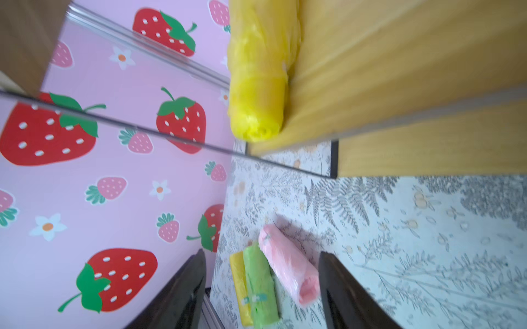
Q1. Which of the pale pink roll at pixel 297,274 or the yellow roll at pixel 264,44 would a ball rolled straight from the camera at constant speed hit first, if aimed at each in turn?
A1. the yellow roll

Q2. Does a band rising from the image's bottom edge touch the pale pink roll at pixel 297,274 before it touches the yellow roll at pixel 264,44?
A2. yes

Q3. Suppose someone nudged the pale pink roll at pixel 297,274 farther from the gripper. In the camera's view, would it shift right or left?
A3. right

